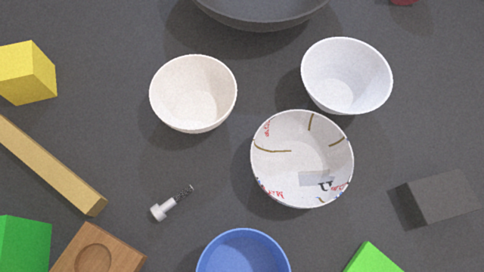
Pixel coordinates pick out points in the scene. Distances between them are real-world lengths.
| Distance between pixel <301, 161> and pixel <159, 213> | 142 millimeters |
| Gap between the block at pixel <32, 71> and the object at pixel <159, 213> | 168 millimeters |
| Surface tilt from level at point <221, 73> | 74 degrees |
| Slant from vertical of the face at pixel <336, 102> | 90 degrees |
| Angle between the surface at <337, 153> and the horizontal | 61 degrees |
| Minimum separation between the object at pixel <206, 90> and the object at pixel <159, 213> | 48 millimeters |
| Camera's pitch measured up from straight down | 23 degrees |
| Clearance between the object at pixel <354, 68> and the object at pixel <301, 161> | 8 millimeters |
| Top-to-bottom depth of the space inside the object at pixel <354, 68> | 41 millimeters |
